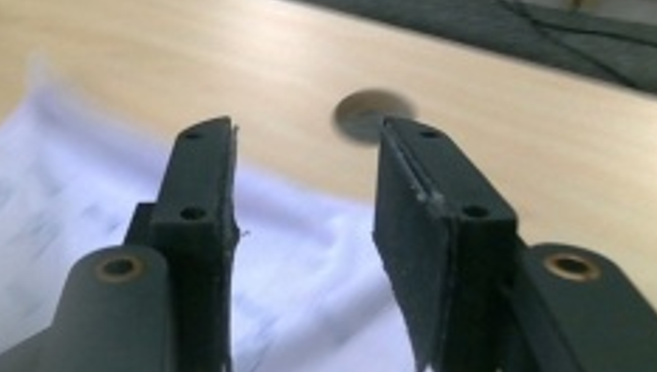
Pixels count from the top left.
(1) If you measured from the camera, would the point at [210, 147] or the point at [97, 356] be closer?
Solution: the point at [97, 356]
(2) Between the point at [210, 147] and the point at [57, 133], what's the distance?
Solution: 33.0cm
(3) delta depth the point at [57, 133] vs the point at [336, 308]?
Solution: 8.9cm
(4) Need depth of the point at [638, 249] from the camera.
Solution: 30.6cm
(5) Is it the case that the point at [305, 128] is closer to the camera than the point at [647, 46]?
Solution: yes
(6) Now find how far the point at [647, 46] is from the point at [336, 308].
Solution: 129.9cm
